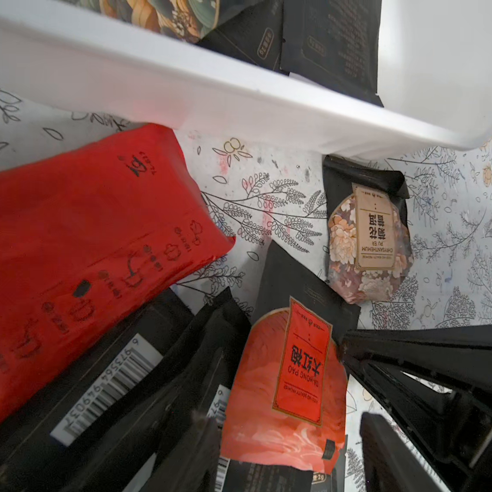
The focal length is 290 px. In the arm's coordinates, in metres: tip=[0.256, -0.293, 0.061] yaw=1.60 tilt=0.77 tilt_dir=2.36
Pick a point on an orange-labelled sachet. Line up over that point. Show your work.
Orange-labelled sachet: at (287, 382)
Going straight down, the gripper lands at: (248, 400)
Gap right in the picture ~ 0.022 m
Gap up in the picture ~ 0.001 m
Picture right, in the arm's axes = (cos(yaw), sin(yaw)) = (cos(1.60), sin(1.60)) = (-0.029, 1.000)
Picture up, in the arm's axes = (-sin(yaw), cos(yaw)) = (-1.000, -0.029)
Move = gap right * picture right + gap up * picture up = 0.022 * (-0.029, 1.000) + 0.001 * (-1.000, -0.029) = (-0.002, 0.022) m
New position = tip + move = (0.256, -0.293) + (-0.002, 0.022) = (0.254, -0.271) m
Length of the move = sqrt((-0.002)**2 + 0.022**2) = 0.022 m
Already lined up (within 0.02 m)? 0.022 >= 0.02, so no
